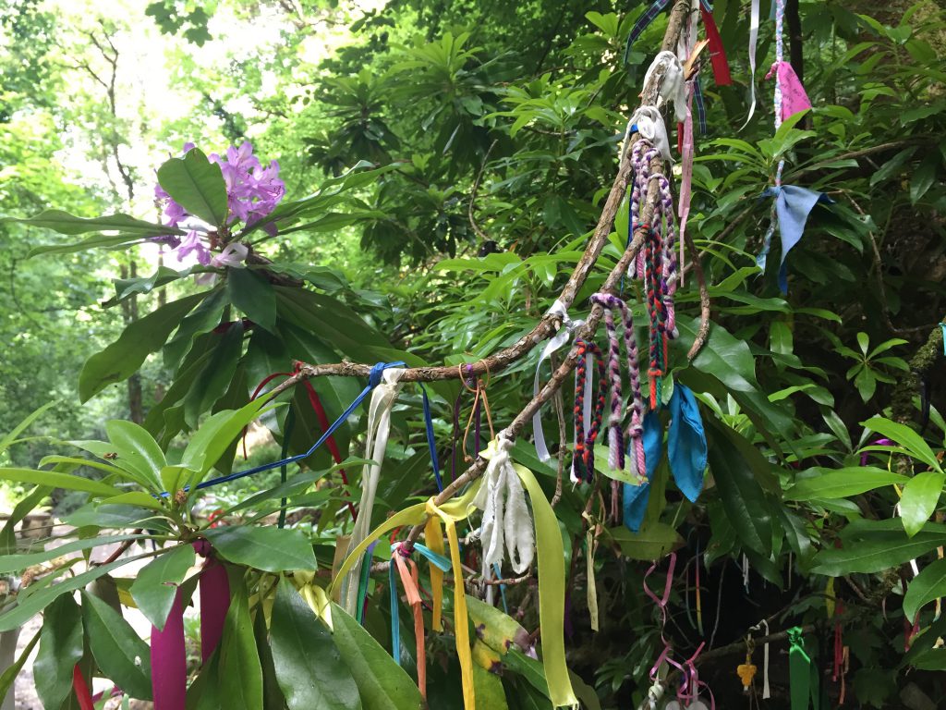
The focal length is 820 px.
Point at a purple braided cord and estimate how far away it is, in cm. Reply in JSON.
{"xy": [616, 383], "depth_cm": 72.5}
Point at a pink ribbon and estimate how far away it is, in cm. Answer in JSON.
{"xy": [685, 180], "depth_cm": 94.3}
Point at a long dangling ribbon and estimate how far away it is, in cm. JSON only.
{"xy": [371, 469], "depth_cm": 73.8}
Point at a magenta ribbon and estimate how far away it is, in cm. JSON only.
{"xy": [212, 599], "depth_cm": 77.6}
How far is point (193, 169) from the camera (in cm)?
103.6
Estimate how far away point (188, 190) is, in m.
1.06
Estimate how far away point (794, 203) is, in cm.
119.9
